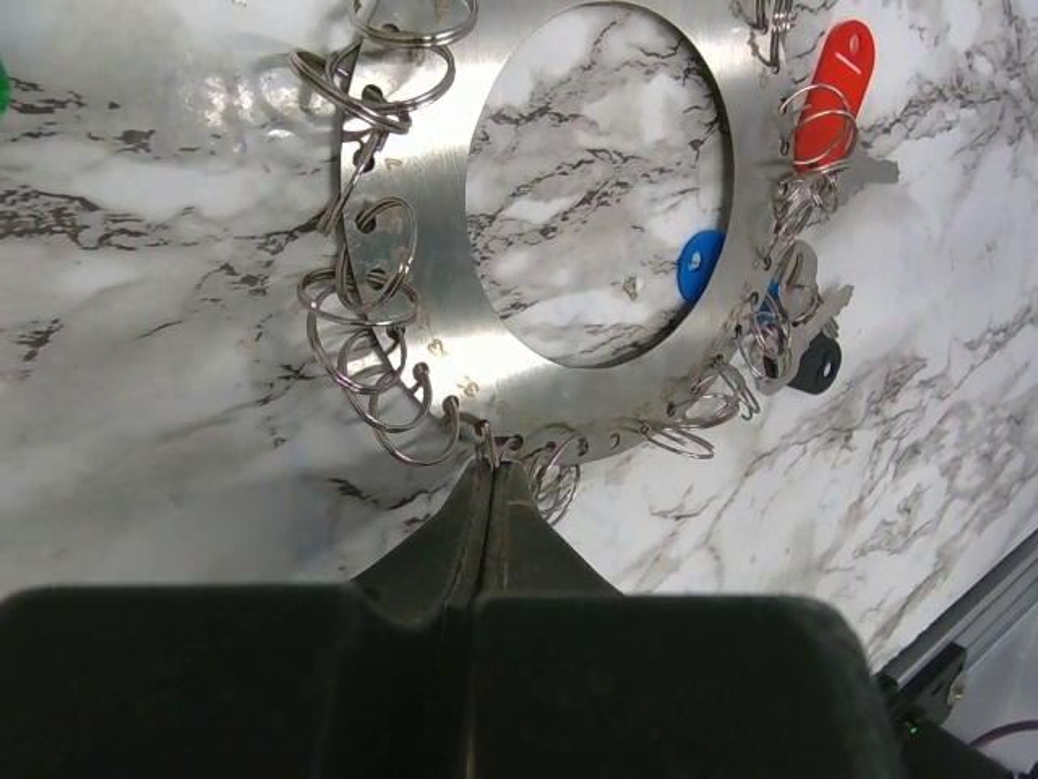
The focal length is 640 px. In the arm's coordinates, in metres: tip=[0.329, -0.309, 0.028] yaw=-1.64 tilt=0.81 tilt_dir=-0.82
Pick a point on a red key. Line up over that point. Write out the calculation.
Red key: pixel (823, 138)
Where the gripper would land: (469, 460)
Gap right in the picture ≈ 0.129 m
Gap up in the picture ≈ 0.080 m
Picture right, in the arm's axes = (cos(yaw), sin(yaw)) = (cos(-1.64), sin(-1.64)) = (-0.069, -0.998)
Picture up, in the arm's axes = (-sin(yaw), cos(yaw)) = (0.998, -0.069)
Move = gap right × picture right + gap up × picture up = 0.129 × (-0.069, -0.998) + 0.080 × (0.998, -0.069) = (0.071, -0.134) m
Target = tip + move = (0.329, -0.309) + (0.071, -0.134) = (0.400, -0.443) m
Distance to move = √(0.071² + (-0.134)²) = 0.152 m
Already lined up (within 0.02 m)? 0.152 ≥ 0.02, so no
